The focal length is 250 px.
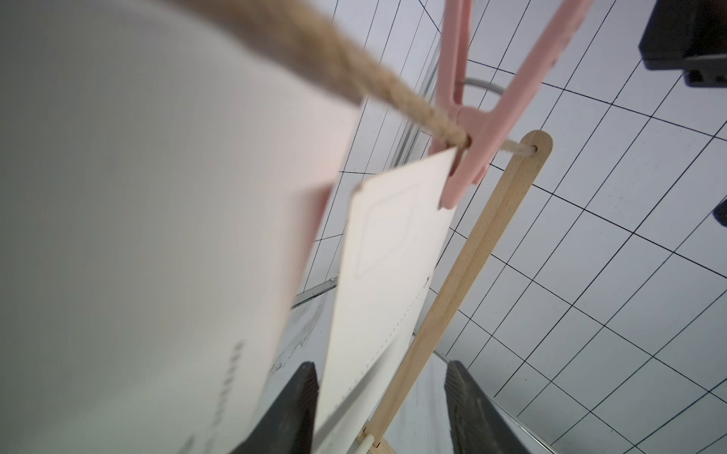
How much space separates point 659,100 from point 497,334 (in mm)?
490

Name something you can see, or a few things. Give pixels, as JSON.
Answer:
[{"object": "pink-pegged postcard", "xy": [390, 255]}]

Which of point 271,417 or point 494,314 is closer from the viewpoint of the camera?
point 271,417

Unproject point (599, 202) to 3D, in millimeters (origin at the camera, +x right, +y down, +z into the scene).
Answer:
(406, -41, 458)

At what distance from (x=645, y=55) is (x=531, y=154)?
0.090 metres

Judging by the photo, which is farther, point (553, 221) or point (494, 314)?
point (494, 314)

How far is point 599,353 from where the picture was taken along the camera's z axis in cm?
49.1

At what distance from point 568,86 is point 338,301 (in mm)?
604

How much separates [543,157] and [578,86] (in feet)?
1.200

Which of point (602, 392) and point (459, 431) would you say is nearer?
point (459, 431)

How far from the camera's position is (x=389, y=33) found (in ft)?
1.417

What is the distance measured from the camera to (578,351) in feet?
1.672

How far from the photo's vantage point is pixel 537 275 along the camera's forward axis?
52.8cm

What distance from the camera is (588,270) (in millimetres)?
480

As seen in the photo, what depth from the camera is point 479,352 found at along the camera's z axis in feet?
2.027

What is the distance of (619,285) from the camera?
18.08 inches

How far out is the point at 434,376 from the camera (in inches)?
21.23

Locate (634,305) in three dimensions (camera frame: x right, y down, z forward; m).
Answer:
(0.465, 0.131, 0.453)
